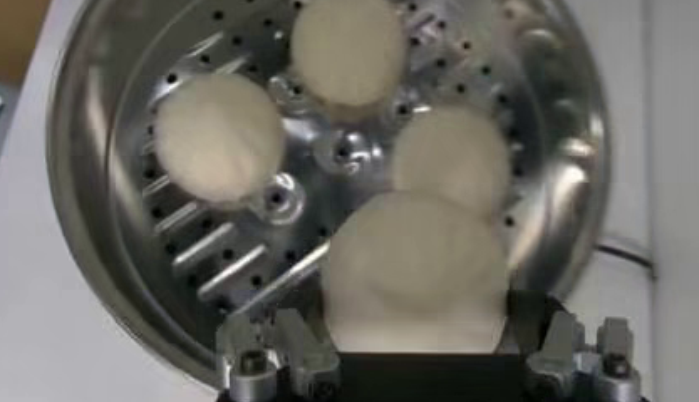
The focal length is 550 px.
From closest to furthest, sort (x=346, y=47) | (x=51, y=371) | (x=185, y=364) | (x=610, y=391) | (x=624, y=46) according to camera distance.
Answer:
(x=610, y=391), (x=185, y=364), (x=346, y=47), (x=51, y=371), (x=624, y=46)

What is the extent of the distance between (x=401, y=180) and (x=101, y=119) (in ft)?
0.58

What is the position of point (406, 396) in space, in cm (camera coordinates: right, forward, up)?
(1.6, 15.0, -5.3)

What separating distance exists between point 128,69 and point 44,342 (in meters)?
0.25

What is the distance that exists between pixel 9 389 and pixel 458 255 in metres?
0.40

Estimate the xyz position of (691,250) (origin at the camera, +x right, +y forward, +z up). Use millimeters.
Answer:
(302, 464, -44)

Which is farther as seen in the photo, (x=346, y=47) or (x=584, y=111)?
(x=346, y=47)

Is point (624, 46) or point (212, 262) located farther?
point (624, 46)

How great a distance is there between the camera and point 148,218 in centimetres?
33.8

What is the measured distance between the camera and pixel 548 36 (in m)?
0.31

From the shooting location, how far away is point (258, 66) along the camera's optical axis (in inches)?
14.49

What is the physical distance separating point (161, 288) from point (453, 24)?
257 millimetres

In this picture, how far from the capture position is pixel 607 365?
151 mm

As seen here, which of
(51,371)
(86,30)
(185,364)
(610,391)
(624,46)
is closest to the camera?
(610,391)

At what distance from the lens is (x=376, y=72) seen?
334 mm

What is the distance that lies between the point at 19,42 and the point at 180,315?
1232 millimetres

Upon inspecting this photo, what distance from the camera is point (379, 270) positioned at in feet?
0.72

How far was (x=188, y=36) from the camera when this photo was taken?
36.8 centimetres

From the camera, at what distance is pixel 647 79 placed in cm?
55.3

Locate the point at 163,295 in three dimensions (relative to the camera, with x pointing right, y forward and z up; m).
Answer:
(-0.106, 0.327, -0.054)

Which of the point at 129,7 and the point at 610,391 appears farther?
the point at 129,7

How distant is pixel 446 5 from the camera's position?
0.38 meters

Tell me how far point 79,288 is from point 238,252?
0.20 metres
